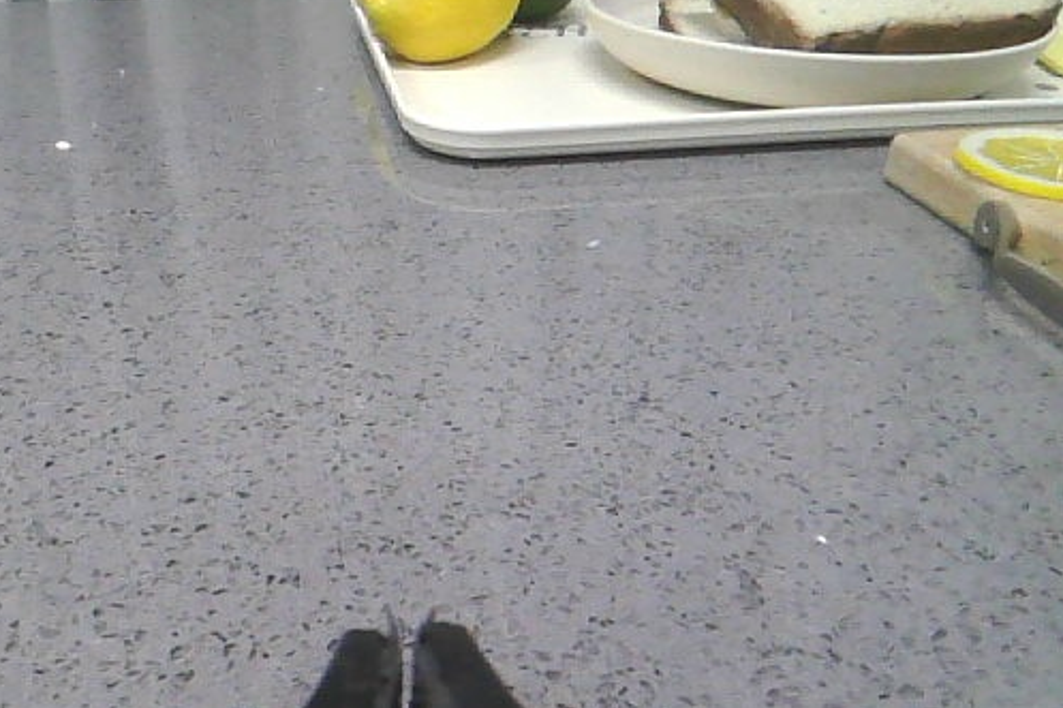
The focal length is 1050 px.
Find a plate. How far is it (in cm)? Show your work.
Pixel: (756, 75)
Edge pixels: (588, 29), (1010, 79)
Apparent size = √((1010 − 588)² + (79 − 29)²) = 425 px
True size ≈ 17.0 cm
Distance from the camera = focal length × true size / apparent size = 1050 × 17.0 / 425 = 42.0 cm
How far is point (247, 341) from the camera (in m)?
0.279
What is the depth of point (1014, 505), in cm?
21.6
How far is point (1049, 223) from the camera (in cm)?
29.8
